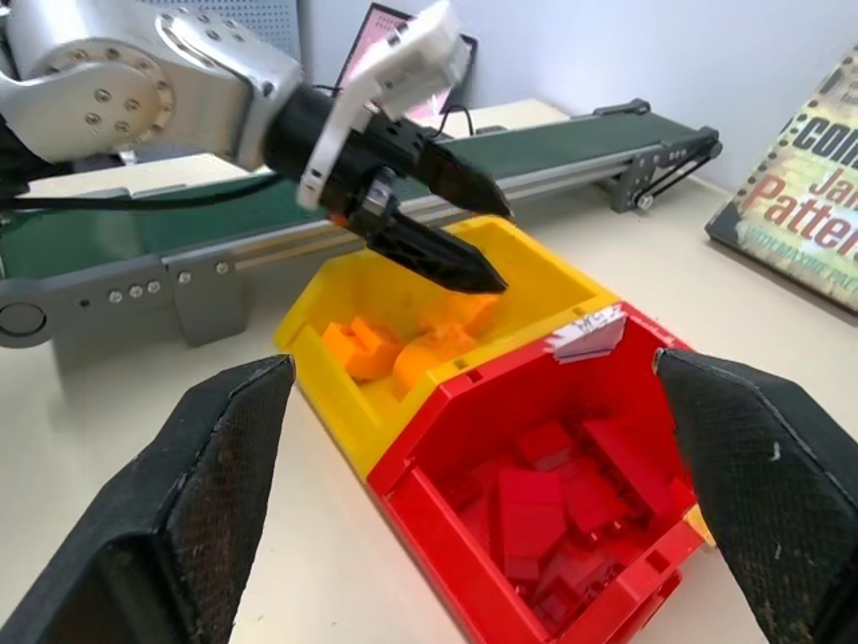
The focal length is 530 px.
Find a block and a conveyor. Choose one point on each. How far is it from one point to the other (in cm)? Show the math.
Block: at (543, 446), depth ≈ 31.6 cm
Conveyor: at (78, 269), depth ≈ 32.1 cm
Difference in the image plane ≈ 30.3 cm
Depth difference = 32.1 - 31.6 = 0.5 cm
Straight-line distance = √(difference in the image plane² + depth difference²) = √(30.3² + 0.5²) = 30.3 cm
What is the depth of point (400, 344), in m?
0.357
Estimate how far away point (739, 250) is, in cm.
54.1
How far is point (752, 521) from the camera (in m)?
0.073
